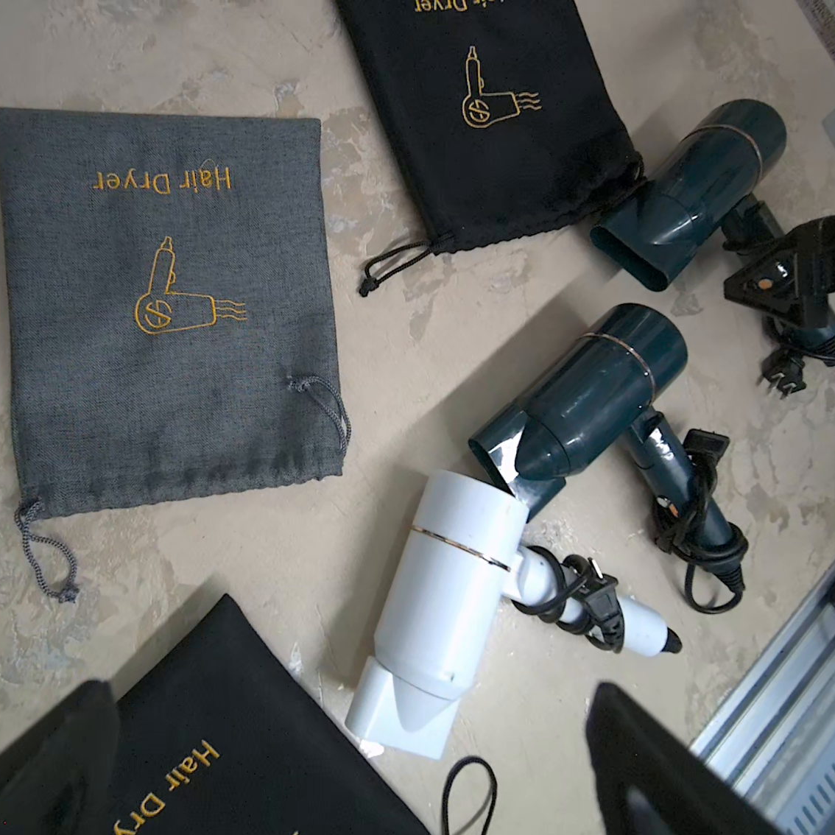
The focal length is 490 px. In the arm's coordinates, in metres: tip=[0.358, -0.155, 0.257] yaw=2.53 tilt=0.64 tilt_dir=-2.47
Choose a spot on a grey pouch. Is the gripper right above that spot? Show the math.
Grey pouch: pixel (174, 351)
Going straight down, the gripper lands at: (281, 565)
Gap right in the image: about -0.071 m
Gap up in the image: about 0.131 m
Image right, in the arm's axes = (cos(yaw), sin(yaw)) = (cos(2.53), sin(2.53)) = (-0.819, 0.574)
Image up, in the arm's axes = (-sin(yaw), cos(yaw)) = (-0.574, -0.819)
Move = gap right * image right + gap up * image up = -0.071 * (-0.819, 0.574) + 0.131 * (-0.574, -0.819) = (-0.017, -0.148) m
Goal = tip + move = (0.358, -0.155) + (-0.017, -0.148) = (0.341, -0.303) m
Length of the move = sqrt((-0.017)^2 + (-0.148)^2) = 0.149 m
Lined up (within 0.02 m)? 0.149 >= 0.02, so no
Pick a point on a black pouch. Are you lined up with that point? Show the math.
Black pouch: pixel (507, 133)
Going straight down, the gripper lands at: (281, 565)
Gap right in the image: about 0.175 m
Gap up in the image: about 0.311 m
Image right, in the arm's axes = (cos(yaw), sin(yaw)) = (cos(2.53), sin(2.53)) = (-0.819, 0.574)
Image up, in the arm's axes = (-sin(yaw), cos(yaw)) = (-0.574, -0.819)
Move = gap right * image right + gap up * image up = 0.175 * (-0.819, 0.574) + 0.311 * (-0.574, -0.819) = (-0.322, -0.154) m
Goal = tip + move = (0.358, -0.155) + (-0.322, -0.154) = (0.036, -0.309) m
Length of the move = sqrt((-0.322)^2 + (-0.154)^2) = 0.357 m
Lined up (within 0.02 m)? 0.357 >= 0.02, so no
